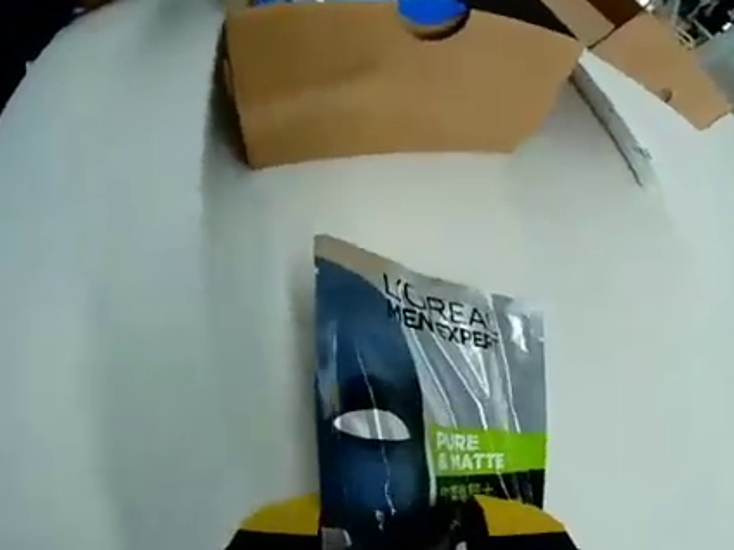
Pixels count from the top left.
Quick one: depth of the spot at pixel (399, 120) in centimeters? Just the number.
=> 17.0
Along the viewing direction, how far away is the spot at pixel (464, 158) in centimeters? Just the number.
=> 19.9
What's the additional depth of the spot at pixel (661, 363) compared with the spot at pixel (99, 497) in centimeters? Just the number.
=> 5.4
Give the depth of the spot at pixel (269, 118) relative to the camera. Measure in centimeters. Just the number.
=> 14.9
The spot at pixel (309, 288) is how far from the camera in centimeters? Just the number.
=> 15.8
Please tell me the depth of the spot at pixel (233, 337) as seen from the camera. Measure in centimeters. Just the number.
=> 14.6
